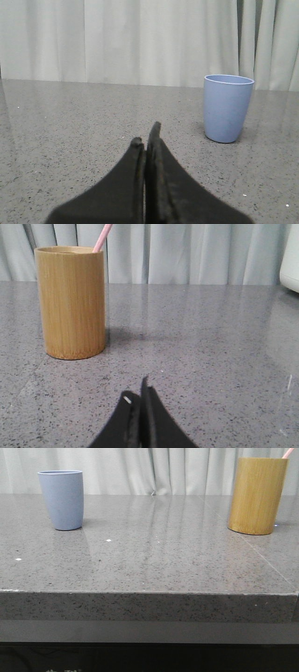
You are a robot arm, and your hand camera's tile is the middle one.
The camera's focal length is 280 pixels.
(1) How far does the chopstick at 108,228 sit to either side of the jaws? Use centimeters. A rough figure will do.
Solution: In the left-right direction, the chopstick at 108,228 is displaced from the claw by 3 cm left.
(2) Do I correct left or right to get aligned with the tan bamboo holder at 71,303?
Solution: Measured against the claw, the tan bamboo holder at 71,303 lies left.
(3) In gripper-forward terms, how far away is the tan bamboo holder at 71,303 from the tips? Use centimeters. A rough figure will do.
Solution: The approach-axis offset between the TCP and the tan bamboo holder at 71,303 is 22 cm.
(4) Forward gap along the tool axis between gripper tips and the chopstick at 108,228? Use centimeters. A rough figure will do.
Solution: The forward offset of the chopstick at 108,228 from the gripper's fingertips along the approach axis is 25 cm.
